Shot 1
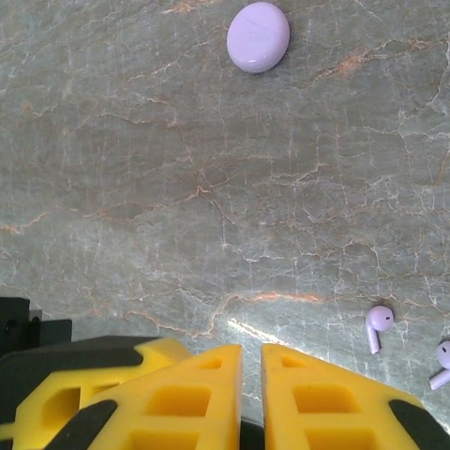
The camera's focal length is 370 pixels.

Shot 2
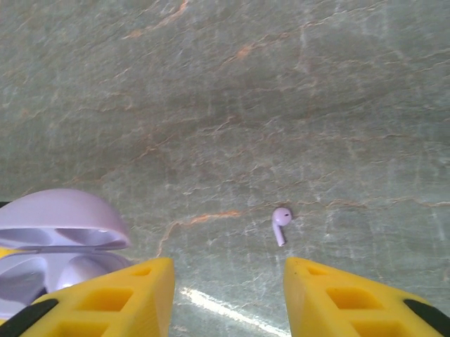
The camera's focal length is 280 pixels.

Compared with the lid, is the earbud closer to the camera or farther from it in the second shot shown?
farther

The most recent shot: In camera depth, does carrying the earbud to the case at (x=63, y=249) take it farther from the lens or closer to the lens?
closer

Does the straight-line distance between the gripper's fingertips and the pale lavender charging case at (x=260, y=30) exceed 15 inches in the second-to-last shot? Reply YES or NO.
NO

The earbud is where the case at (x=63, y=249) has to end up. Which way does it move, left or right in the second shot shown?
right

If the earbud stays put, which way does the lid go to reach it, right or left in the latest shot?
right

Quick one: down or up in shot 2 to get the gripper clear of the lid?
down

